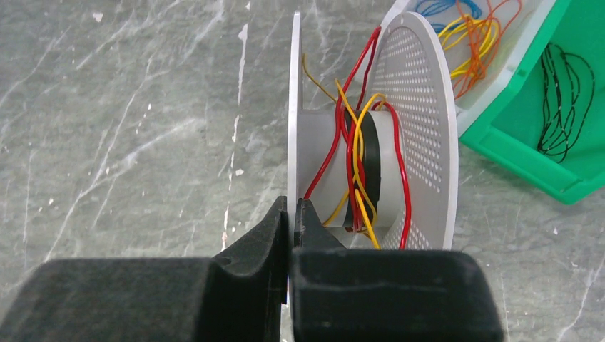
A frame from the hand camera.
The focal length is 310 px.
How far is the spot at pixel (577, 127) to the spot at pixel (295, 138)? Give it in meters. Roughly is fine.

approx. 0.36 m

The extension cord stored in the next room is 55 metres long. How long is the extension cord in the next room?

55 metres

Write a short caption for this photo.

A gripper is positioned at a white spool wound with colourful wires, near containers holding more wire.

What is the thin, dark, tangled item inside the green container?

A bundle of black wire

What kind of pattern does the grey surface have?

Marble-like veins and speckles

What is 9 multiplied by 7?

63

